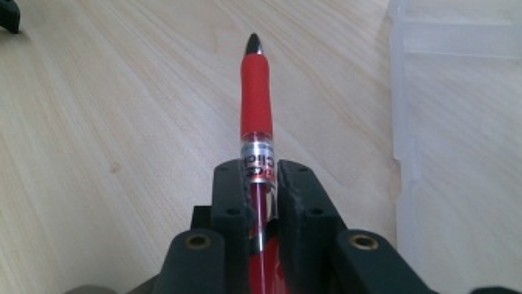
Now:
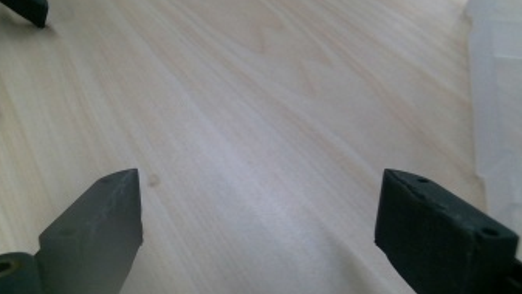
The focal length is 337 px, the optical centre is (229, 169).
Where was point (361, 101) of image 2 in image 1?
[299, 92]
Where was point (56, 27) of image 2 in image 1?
[29, 32]
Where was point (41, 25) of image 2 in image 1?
[14, 31]
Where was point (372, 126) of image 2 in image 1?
[307, 113]
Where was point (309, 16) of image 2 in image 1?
[258, 17]
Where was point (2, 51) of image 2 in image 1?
out of view
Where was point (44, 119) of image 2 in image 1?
[18, 117]
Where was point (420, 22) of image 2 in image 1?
[356, 20]
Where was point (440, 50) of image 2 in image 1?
[371, 45]
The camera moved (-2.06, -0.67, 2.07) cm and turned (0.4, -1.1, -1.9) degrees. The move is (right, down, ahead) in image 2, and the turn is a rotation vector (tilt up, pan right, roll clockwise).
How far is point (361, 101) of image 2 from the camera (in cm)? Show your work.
Match in image 1: (299, 92)
Lens distortion: small
Corrected for the turn = (299, 92) rotated by (-0.4, 1.1, 1.9) degrees = (308, 97)
Parallax in x = 308 − 361 = -53 px
Pixels from centre = 308 − 229 = 79 px
Depth = (focal length × move right − pixels from centre × move ahead) / parallax = (337 × (-2.06) − 79 × 2.07) / (-53) = (-694.22 − 163.53) / (-53) = -857.75 / (-53) = 16.2 cm
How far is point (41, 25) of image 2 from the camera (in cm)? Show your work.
Match in image 1: (14, 31)
Lens distortion: small
Corrected for the turn = (14, 31) rotated by (-0.4, 1.1, 1.9) degrees = (28, 29)
Parallax in x = 28 − 41 = -13 px
Pixels from centre = 28 − 229 = -201 px
Depth = (focal length × move right − pixels from centre × move ahead) / parallax = (337 × (-2.06) − (-201) × 2.07) / (-13) = (-694.22 − (-416.07)) / (-13) = -278.15 / (-13) = 21.4 cm
